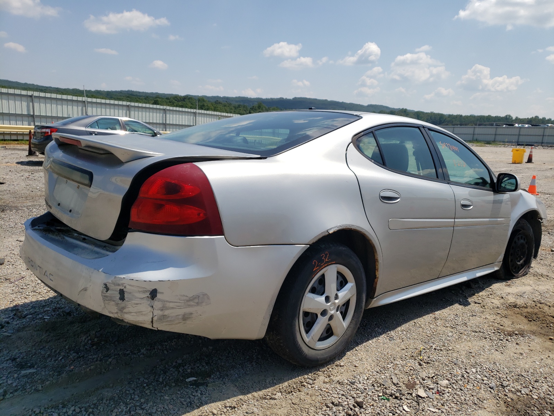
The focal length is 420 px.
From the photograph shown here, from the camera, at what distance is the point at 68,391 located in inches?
85.6

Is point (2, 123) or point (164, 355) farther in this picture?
point (2, 123)

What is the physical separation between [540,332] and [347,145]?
6.98ft

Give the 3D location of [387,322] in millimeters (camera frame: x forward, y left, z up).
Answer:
(3268, -855, -890)

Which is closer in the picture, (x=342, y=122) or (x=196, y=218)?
(x=196, y=218)

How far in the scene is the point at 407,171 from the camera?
3.04 meters

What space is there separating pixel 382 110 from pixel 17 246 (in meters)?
4.10

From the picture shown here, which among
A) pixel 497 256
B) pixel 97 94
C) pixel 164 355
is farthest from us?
pixel 97 94

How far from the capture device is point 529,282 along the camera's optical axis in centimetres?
432

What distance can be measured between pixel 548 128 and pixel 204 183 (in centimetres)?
6162

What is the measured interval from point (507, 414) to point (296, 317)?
121cm

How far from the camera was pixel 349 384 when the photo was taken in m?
2.40

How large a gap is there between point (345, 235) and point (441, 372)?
1011 millimetres

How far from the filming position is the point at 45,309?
123 inches

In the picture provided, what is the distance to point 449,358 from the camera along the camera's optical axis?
2744mm

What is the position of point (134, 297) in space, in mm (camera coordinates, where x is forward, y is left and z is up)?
(1887, 637, -401)

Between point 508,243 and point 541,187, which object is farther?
point 541,187

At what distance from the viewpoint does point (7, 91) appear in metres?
23.1

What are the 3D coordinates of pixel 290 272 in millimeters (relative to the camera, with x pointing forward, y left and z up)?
(2283, -74, -350)

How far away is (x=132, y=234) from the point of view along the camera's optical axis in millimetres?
2008

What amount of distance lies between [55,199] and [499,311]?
3531 mm

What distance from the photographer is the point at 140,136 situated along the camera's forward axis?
9.29ft

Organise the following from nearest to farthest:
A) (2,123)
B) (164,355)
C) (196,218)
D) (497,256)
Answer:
(196,218) < (164,355) < (497,256) < (2,123)
